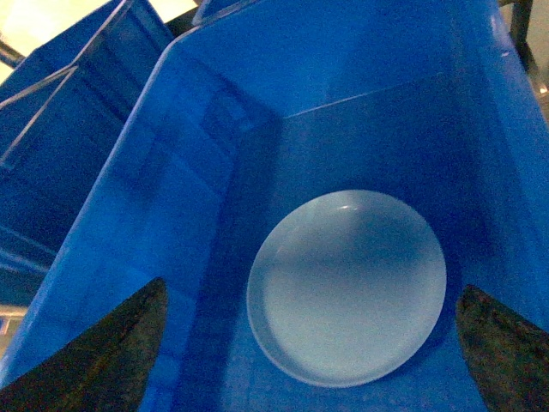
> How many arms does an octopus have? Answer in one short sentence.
An octopus has eight arms.
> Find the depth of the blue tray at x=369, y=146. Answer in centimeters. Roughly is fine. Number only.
41
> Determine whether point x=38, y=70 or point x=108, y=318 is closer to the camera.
point x=108, y=318
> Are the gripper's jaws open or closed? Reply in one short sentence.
The gripper is open.
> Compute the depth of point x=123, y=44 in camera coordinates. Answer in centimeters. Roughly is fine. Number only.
74
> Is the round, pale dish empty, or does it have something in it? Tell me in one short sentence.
The round, pale dish is empty.
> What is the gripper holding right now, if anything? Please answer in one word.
Nothing
